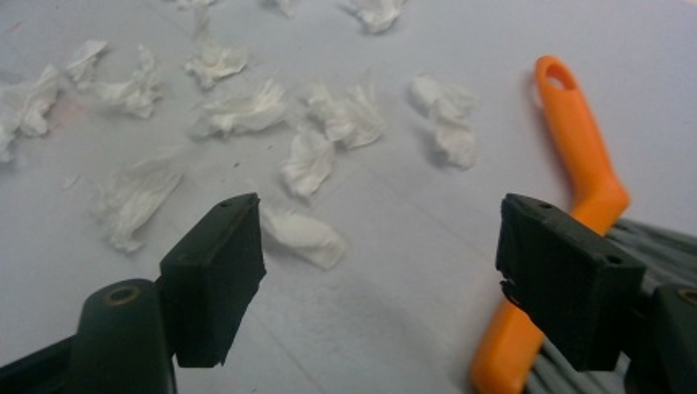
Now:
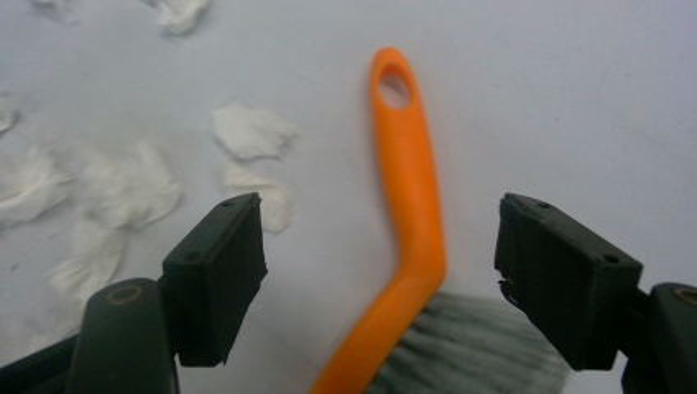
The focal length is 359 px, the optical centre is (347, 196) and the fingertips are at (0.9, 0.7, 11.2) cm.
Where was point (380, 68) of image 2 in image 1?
[546, 66]
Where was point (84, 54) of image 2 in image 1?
[300, 36]
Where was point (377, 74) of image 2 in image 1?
[543, 70]
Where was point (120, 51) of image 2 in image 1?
[328, 37]
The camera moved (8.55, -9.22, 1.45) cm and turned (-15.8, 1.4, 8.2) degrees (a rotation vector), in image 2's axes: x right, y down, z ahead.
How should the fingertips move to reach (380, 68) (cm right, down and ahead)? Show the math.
Same point in image 1: (546, 66)
Lens distortion: small
Corrected for the turn = (546, 66) rotated by (15.8, -1.4, -8.2) degrees = (536, -92)
Disparity in y = -92 − 68 = -160 px
Pixels from centre = -92 − 196 = -288 px
Depth = (focal length × move down − pixels from centre × move ahead) ÷ disparity = (359 × (-9.22) − (-288) × 1.45) ÷ (-160) = (-3309.98 − (-417.6)) ÷ (-160) = -2892.38 ÷ (-160) = 18.1 cm
Right of the camera = (x − centre x) × depth ÷ focal length = (380 − 347) × 18.1 ÷ 359 = 1.7 cm
Down from the camera = (y − centre y) × depth ÷ focal length = (68 − 196) × 18.1 ÷ 359 = -6.5 cm
From the fingertips = (right, down, depth) − fingertips = (1.7, -6.5, 18.1) − (0.9, 0.7, 11.2) = (0.8, -7.2, 6.9) cm
Between the fingers? no
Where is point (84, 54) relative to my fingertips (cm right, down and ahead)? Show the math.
Same point in image 1: (300, 36)
Lens distortion: small
Corrected for the turn = (300, 36) rotated by (15.8, -1.4, -8.2) degrees = (247, -93)
Disparity in x = 247 − 84 = 163 px
Pixels from centre = 247 − 347 = -100 px
Depth = (focal length × move right − pixels from centre × move ahead) ÷ disparity = (359 × 8.55 − (-100) × 1.45) ÷ 163 = (3069.45 − (-145)) ÷ 163 = 3214.45 ÷ 163 = 19.7 cm
Right of the camera ≈ -14.6 cm
Down from the camera ≈ -7.9 cm
From the fingertips = (right, down, depth) − fingertips = (-14.6, -7.9, 19.7) − (0.9, 0.7, 11.2) = (-15.5, -8.6, 8.5) cm
Between the fingers? no
